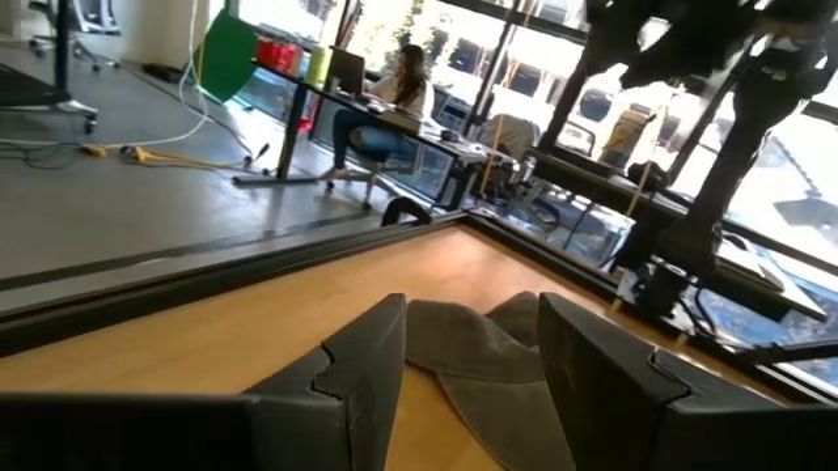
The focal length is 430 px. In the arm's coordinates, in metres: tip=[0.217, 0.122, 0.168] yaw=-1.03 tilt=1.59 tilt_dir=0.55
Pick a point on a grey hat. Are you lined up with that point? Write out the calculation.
Grey hat: pixel (478, 347)
Where the gripper would land, going straight down: below the image
Offset right in the image ≈ 0.097 m
Offset up in the image ≈ 0.236 m
Image right, in the arm's axes = (cos(yaw), sin(yaw)) = (cos(-1.03), sin(-1.03)) = (0.515, -0.857)
Image up, in the arm's axes = (-sin(yaw), cos(yaw)) = (0.857, 0.515)
Move = offset right · image right + offset up · image up = 0.097 · (0.515, -0.857) + 0.236 · (0.857, 0.515) = (0.252, 0.038) m
Goal = tip + move = (0.217, 0.122) + (0.252, 0.038) = (0.469, 0.160) m
Distance to move = √(0.252² + 0.038²) = 0.255 m
Lined up (within 0.02 m)? 0.255 ≥ 0.02, so no
